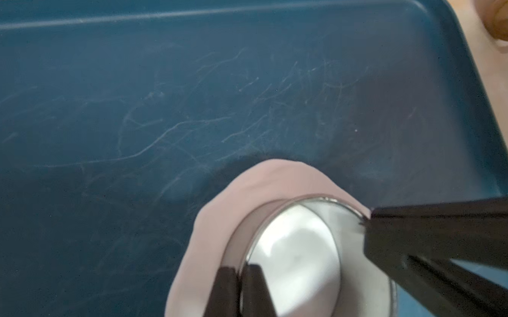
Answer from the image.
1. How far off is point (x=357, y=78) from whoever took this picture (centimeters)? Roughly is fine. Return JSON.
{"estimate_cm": 17}
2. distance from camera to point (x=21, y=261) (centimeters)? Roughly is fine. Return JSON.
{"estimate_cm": 10}
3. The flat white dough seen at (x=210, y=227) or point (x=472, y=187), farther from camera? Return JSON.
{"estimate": "point (x=472, y=187)"}
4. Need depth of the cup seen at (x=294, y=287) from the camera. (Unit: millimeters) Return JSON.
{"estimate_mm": 132}
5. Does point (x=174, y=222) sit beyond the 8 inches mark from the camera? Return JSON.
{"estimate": false}
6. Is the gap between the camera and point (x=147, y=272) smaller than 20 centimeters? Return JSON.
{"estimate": true}
